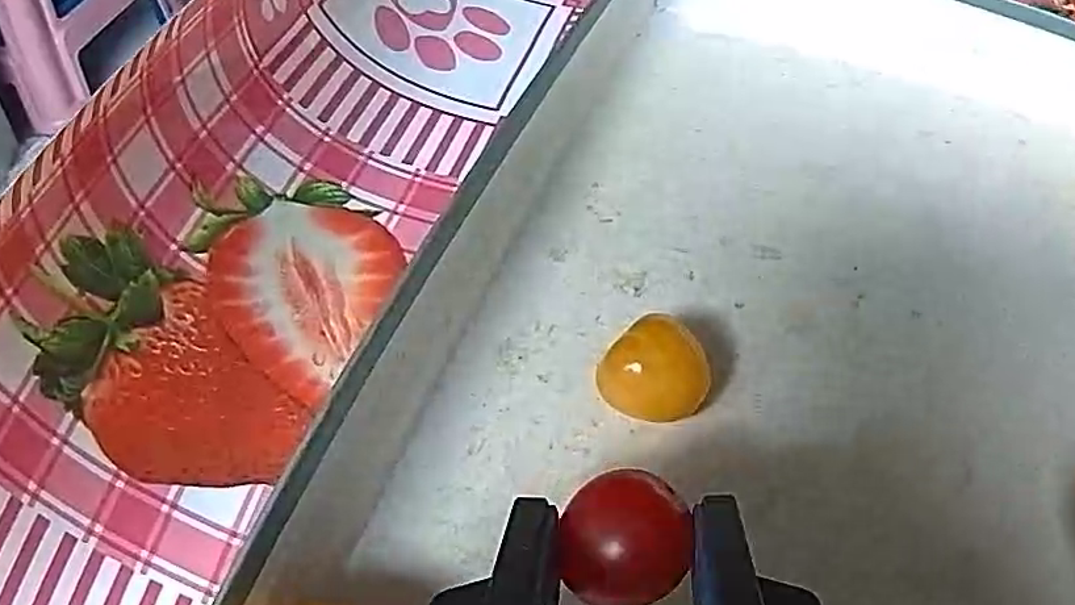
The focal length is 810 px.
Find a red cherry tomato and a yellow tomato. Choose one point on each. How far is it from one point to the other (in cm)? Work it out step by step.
Red cherry tomato: pixel (622, 526), depth ≈ 11.3 cm
Yellow tomato: pixel (652, 378), depth ≈ 14.9 cm
Gap in the image plane ≈ 1.9 cm
Depth gap = 14.9 - 11.3 = 3.6 cm
Total distance = √(gap in the image plane² + depth gap²) = √(1.9² + 3.6²) = 4.1 cm
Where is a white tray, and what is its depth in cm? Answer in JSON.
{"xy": [878, 176], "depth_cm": 21.2}
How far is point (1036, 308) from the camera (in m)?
0.185
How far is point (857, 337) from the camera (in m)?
0.176
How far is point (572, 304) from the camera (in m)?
0.178
